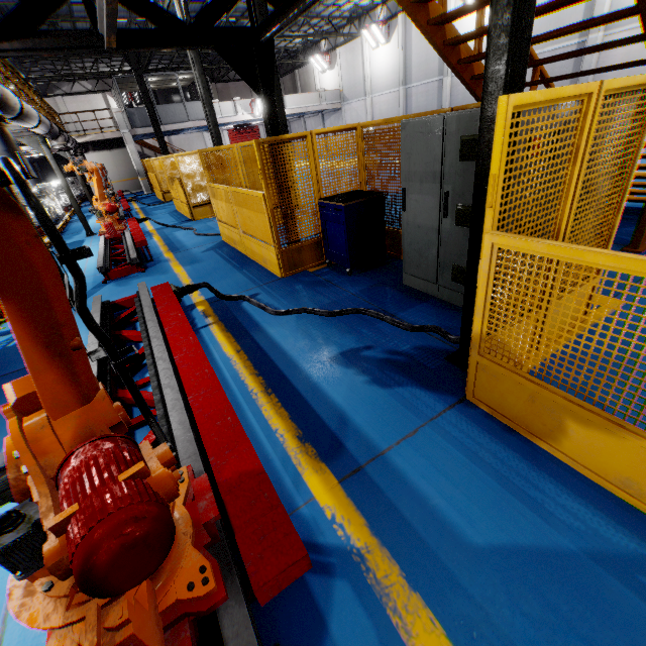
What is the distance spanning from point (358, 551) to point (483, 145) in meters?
2.85

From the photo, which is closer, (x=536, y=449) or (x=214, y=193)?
(x=536, y=449)

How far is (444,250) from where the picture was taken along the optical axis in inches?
161

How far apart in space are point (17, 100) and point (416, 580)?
8.99 m

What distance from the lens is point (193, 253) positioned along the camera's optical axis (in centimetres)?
827

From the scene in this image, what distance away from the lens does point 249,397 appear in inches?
131

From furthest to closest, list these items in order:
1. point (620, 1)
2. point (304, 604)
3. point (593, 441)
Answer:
point (620, 1) → point (593, 441) → point (304, 604)

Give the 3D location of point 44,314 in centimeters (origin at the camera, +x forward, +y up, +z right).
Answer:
(131, 3, -113)

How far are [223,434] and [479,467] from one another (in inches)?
71.8

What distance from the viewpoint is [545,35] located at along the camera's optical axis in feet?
11.8

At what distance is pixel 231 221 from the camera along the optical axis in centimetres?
764

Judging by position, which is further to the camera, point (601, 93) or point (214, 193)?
point (214, 193)

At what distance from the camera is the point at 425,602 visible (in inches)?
68.1

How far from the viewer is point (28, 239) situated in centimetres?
123

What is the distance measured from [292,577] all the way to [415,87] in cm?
2831

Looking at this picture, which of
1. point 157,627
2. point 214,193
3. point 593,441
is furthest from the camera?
point 214,193

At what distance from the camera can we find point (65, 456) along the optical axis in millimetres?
1328

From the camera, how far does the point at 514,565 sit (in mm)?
1812

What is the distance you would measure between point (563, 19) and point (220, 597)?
2331 centimetres

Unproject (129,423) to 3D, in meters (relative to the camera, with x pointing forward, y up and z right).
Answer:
(1.69, -0.53, -1.01)

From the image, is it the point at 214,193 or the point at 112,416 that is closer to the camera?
the point at 112,416

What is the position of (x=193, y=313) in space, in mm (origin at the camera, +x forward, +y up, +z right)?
(5227, 155, -2099)

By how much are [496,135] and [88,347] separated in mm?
4569
